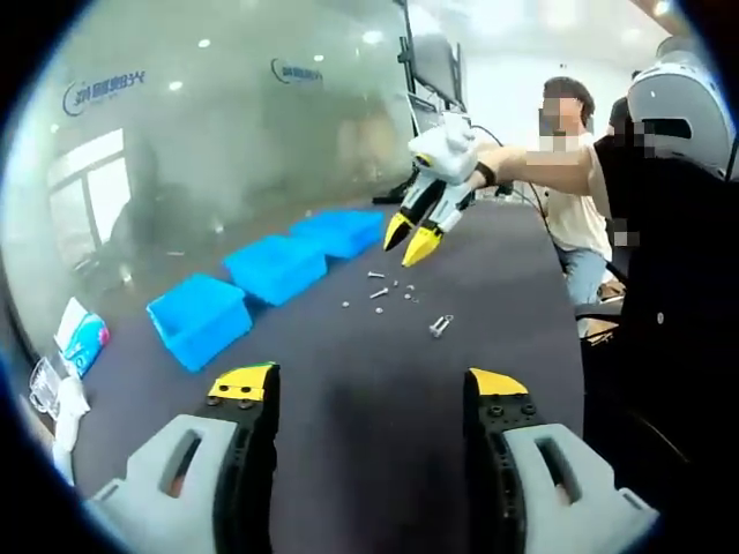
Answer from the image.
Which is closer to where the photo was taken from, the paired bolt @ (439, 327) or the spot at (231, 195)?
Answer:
The paired bolt @ (439, 327)
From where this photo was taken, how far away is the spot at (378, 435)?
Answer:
14.6 cm
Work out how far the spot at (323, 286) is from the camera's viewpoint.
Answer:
35.3 cm
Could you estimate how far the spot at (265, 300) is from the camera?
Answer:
33.2 cm
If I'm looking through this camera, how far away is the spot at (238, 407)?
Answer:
6.3 cm
